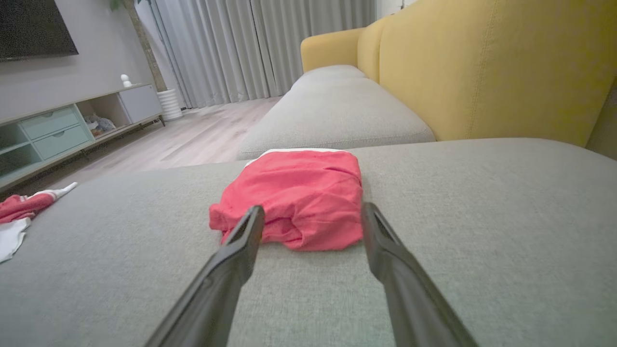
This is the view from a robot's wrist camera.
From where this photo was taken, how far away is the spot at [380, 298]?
~181 millimetres
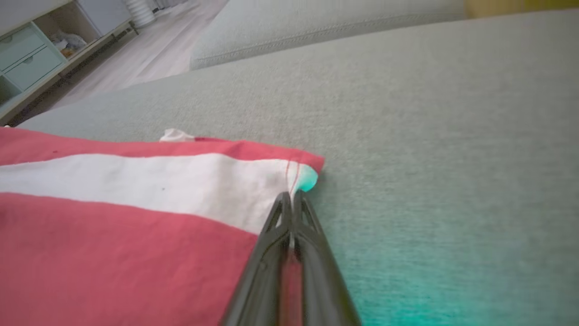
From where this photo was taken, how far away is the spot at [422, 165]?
~113 millimetres
